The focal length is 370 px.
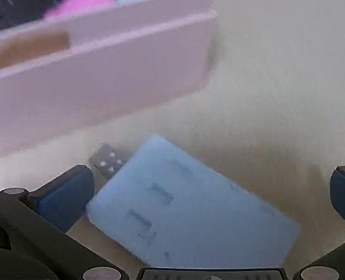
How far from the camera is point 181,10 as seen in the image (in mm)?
152

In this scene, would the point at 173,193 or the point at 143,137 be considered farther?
the point at 143,137

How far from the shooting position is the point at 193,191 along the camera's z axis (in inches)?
5.61

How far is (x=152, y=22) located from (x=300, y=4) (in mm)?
170

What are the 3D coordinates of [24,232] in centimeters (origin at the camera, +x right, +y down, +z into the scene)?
(-3.5, 2.3, 8.1)

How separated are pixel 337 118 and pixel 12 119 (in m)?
0.174

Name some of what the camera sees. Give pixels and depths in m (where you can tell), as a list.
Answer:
- pink box [22,90]: 0.141 m
- white USB hub [195,213]

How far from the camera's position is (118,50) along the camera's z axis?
15.0cm

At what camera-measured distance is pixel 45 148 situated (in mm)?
173

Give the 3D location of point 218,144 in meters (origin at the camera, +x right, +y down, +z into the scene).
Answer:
(0.023, 0.002, 0.186)

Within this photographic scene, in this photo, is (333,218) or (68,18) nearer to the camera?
(68,18)

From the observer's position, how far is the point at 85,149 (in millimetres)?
176

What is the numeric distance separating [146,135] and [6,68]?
7.8cm

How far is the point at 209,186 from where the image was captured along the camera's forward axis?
14.4 cm

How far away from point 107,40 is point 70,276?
0.102 metres

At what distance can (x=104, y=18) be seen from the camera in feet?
0.444

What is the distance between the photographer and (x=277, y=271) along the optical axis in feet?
0.217

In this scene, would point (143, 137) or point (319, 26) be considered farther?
point (319, 26)
